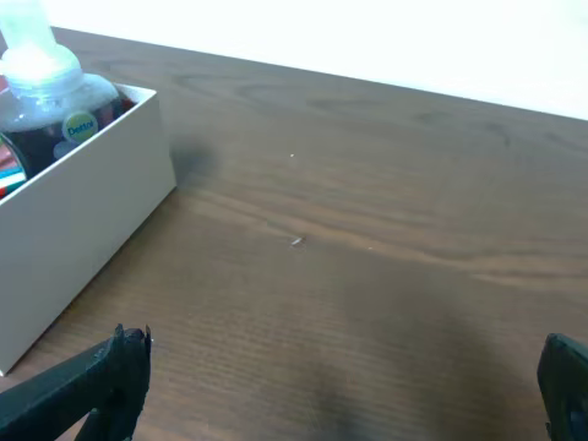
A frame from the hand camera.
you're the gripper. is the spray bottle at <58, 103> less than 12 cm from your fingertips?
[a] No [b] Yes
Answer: [a]
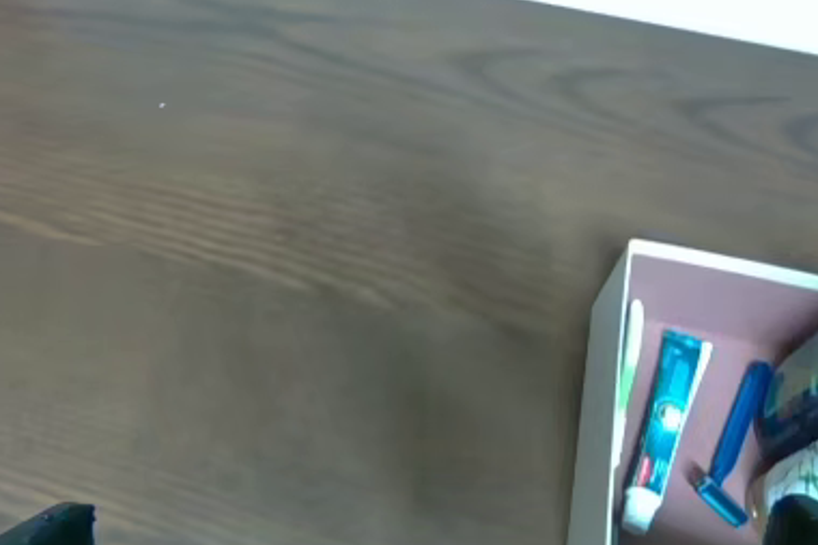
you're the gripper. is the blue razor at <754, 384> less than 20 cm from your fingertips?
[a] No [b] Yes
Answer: [a]
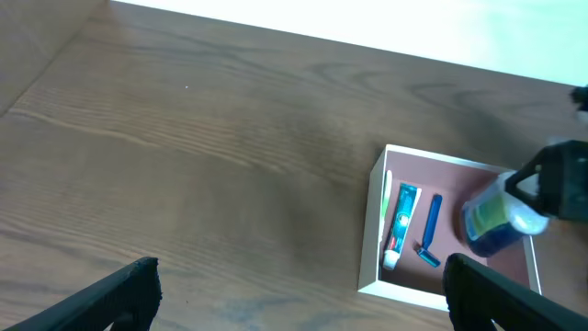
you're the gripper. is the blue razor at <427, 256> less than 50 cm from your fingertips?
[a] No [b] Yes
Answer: [b]
